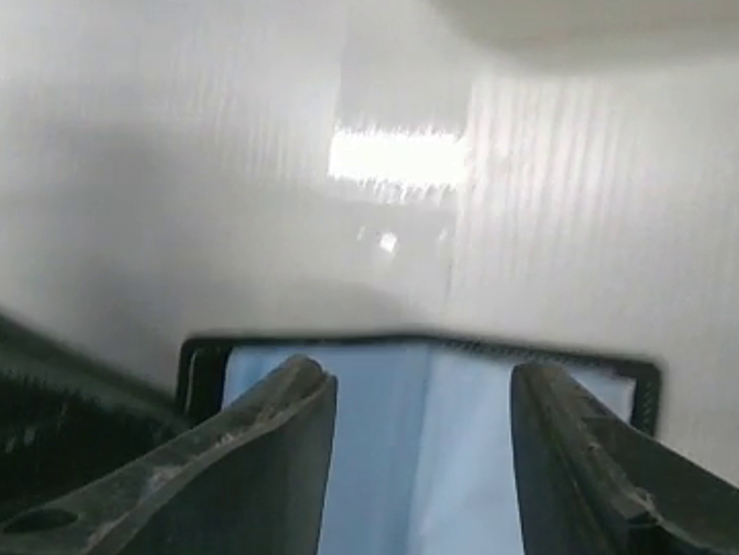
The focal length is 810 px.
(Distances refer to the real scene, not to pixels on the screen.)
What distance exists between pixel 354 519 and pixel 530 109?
148 millimetres

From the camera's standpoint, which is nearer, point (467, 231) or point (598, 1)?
point (598, 1)

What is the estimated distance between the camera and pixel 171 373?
310mm

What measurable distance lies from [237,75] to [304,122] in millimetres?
33

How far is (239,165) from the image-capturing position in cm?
30.0

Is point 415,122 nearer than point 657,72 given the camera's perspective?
No

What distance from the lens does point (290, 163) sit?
294mm

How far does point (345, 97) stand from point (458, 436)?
124mm

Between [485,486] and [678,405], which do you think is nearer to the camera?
[678,405]

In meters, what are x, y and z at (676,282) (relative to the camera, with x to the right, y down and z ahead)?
(0.098, 0.002, 0.249)

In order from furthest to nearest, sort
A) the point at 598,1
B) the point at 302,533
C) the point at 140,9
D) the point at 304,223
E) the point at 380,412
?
the point at 140,9 > the point at 304,223 > the point at 380,412 > the point at 598,1 > the point at 302,533

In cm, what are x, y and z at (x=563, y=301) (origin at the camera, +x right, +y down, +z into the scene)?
(6.4, 0.8, 26.1)

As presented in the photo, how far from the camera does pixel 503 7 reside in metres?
0.232

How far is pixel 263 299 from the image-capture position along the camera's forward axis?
0.974 feet

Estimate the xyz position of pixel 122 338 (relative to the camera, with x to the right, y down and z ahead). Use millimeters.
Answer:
(-94, 23, 317)

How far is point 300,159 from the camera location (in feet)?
0.959

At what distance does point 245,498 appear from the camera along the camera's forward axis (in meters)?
0.087

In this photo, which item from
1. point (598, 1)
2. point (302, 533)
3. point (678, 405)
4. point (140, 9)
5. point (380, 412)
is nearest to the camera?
point (302, 533)

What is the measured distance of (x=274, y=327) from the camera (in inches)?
11.63

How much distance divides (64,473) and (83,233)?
11.9cm

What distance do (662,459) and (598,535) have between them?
0.015m

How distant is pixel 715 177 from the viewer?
9.66 inches

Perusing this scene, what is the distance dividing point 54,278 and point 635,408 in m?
0.225
